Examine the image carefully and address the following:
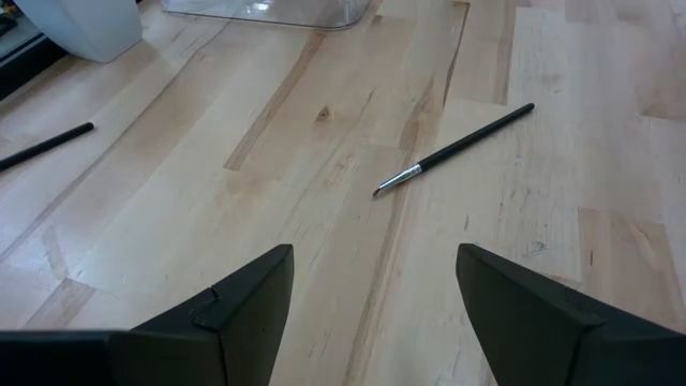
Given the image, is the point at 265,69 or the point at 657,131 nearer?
the point at 657,131

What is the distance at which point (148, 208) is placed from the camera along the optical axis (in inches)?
8.30

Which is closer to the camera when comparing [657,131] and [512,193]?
[512,193]

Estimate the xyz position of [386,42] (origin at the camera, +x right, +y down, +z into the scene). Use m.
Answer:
(0.035, -0.136, 0.305)

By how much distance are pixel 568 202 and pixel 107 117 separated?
1.067 feet

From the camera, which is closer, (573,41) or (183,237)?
(183,237)

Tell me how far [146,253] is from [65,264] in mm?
45

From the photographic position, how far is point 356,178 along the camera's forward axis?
21.5 cm

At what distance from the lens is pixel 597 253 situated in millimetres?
175

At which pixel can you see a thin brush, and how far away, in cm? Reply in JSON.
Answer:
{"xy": [456, 150], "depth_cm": 22.0}

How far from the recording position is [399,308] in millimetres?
166

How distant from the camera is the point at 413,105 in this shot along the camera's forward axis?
251 millimetres

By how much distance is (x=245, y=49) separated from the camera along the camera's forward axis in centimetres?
31.1

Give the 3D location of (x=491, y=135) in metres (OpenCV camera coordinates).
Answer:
(0.096, -0.040, 0.229)

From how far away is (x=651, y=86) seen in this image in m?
0.250

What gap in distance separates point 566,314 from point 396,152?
6.68 inches

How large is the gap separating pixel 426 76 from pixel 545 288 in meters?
0.229

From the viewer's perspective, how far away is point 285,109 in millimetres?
258
